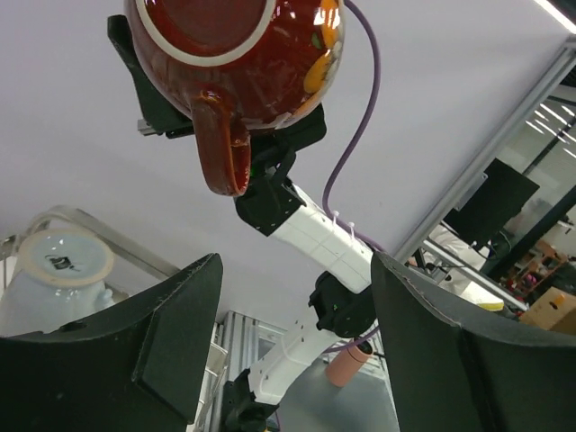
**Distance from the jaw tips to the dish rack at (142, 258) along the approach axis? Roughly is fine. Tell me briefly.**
Approx. 11 centimetres.

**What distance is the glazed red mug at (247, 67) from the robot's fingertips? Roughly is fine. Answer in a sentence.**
The fingertips are 8 centimetres from the glazed red mug at (247, 67).

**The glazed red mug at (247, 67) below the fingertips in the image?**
No.

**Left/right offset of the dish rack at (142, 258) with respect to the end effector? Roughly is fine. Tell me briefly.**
Approximately 15 centimetres left.

